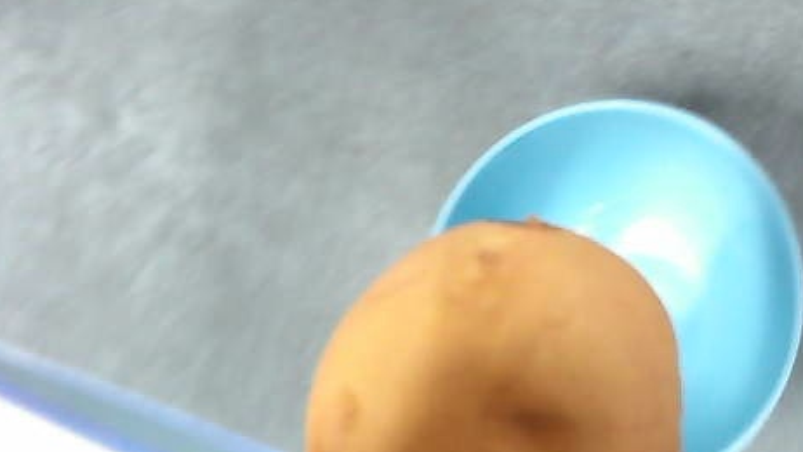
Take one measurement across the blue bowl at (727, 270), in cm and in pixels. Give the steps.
Physical size ≈ 11.1 cm
Edges: (521, 127), (788, 375)
Size in pixels = √((788 − 521)² + (375 − 127)²) = 364 px
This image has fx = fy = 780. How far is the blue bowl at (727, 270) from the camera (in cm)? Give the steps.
Depth = focal length × physical size / size in pixels = 780 × 11.1 / 364 = 23.8 cm
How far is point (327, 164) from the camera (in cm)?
34.8
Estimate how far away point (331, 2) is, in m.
0.347
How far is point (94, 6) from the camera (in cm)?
40.7
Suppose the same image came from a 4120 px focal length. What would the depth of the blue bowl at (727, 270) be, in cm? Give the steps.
Depth = focal length × physical size / size in pixels = 4120 × 11.1 / 364 = 125.6 cm
